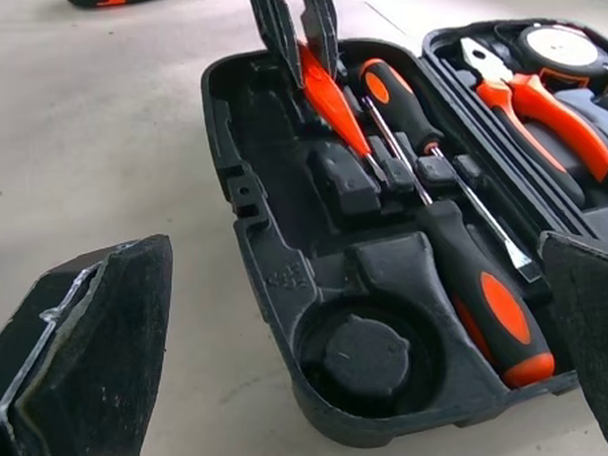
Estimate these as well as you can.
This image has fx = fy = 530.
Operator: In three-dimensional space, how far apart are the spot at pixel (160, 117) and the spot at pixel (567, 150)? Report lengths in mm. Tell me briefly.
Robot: Roughly 228 millimetres in a straight line.
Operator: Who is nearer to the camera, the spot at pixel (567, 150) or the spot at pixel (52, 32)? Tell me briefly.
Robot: The closer one is the spot at pixel (567, 150).
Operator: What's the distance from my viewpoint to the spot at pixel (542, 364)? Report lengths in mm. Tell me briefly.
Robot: I'd estimate 195 millimetres.
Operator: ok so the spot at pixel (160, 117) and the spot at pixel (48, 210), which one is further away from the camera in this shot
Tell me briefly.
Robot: The spot at pixel (160, 117).
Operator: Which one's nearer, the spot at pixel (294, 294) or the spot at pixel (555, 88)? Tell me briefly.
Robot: I'd say the spot at pixel (294, 294).
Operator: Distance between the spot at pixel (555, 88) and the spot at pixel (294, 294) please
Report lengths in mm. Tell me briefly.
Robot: 211 millimetres or so.
